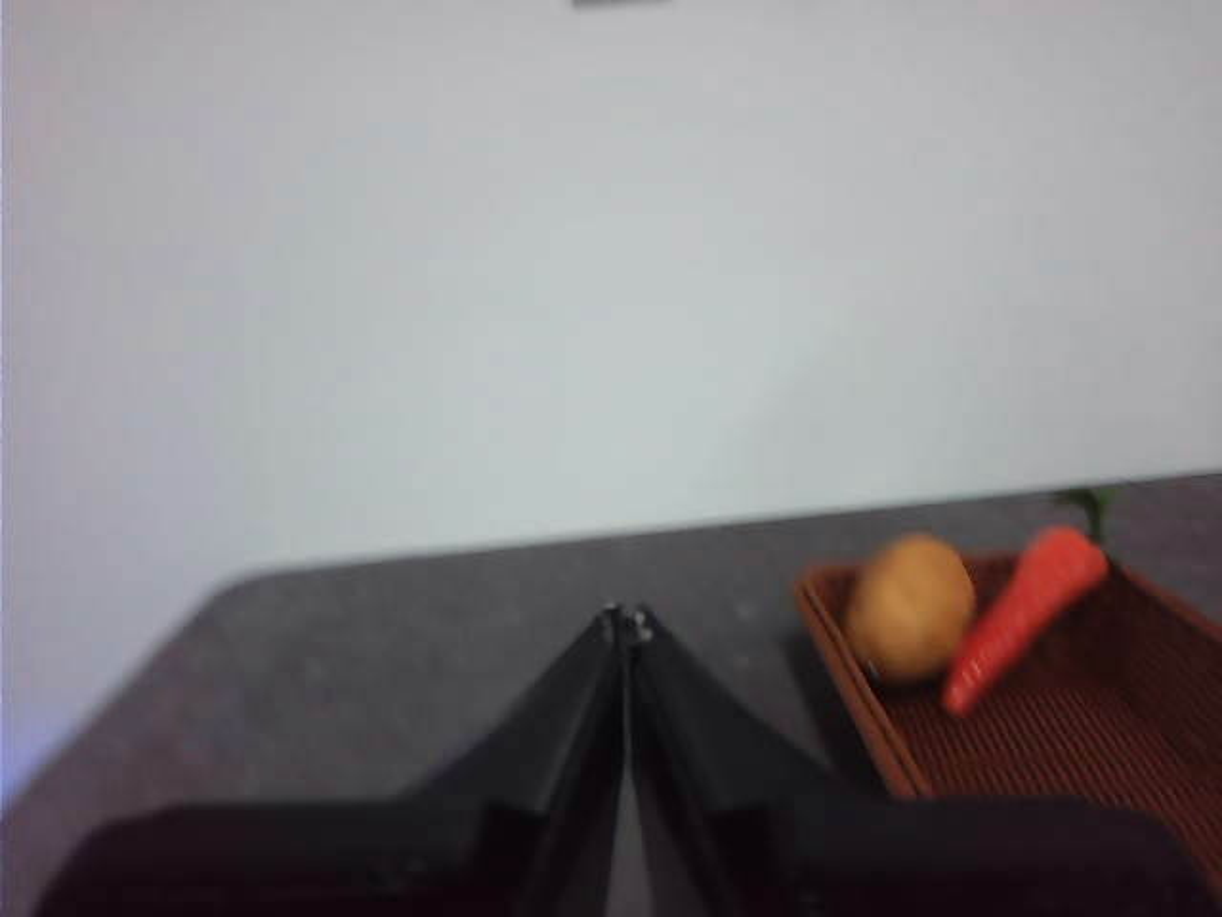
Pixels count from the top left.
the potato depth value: 46.9 centimeters
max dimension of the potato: 8.6 centimeters
